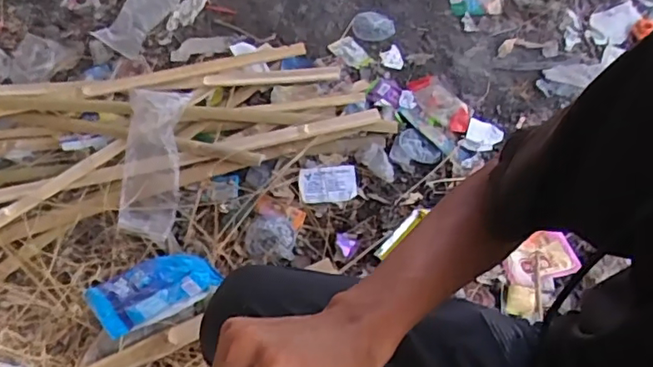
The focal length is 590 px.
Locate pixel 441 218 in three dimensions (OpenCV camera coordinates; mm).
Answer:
(94, 29, 477)

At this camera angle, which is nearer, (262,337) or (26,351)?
(262,337)

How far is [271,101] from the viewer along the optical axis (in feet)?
3.861

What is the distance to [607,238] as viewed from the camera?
0.388 m

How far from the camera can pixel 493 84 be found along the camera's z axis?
1195mm

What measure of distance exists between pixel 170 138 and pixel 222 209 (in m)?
0.161

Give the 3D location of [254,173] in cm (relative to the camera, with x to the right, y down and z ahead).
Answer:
(-13.5, -2.0, 109.7)

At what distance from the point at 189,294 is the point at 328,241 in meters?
0.253

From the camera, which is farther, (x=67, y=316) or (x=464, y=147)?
(x=464, y=147)

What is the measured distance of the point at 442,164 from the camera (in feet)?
3.540

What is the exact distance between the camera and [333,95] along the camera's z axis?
115.3 cm

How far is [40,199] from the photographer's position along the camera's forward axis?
1039 mm

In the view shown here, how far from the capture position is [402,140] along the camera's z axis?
44.73 inches

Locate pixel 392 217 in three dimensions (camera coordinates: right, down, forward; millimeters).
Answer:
(117, 60, 1039)

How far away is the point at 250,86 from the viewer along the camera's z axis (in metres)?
1.177

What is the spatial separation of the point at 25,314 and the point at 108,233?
17.8 cm

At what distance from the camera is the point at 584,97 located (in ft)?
1.205

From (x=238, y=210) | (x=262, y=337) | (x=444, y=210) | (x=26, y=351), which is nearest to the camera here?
(x=262, y=337)

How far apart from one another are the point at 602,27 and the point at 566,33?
0.076 meters

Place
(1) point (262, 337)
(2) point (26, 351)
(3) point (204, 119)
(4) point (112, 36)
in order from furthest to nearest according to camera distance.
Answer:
1. (4) point (112, 36)
2. (3) point (204, 119)
3. (2) point (26, 351)
4. (1) point (262, 337)

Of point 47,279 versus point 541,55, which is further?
point 541,55

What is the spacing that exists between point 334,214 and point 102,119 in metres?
0.493

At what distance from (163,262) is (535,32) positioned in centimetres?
90.7
